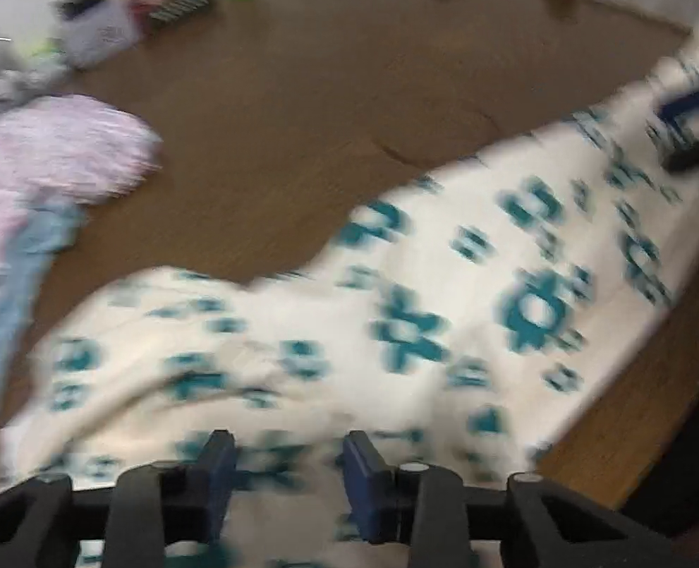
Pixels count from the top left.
The surface at x=532, y=250 — depth? In cm, please. Reply in plain English.
=> Somewhere near 20.8 cm.
Which of these two is further from the camera: the surface at x=245, y=212, the surface at x=579, y=272? Reply in plain English.
=> The surface at x=245, y=212, by depth.
I'm checking: the surface at x=521, y=84 further than 20 cm from the camera?
=> yes
